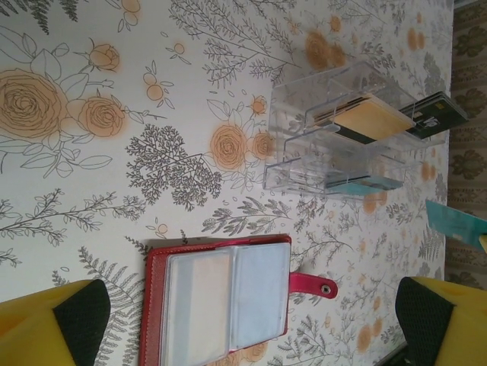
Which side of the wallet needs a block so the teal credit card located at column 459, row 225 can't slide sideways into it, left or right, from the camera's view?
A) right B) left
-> A
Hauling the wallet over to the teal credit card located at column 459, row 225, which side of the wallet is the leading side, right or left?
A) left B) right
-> B
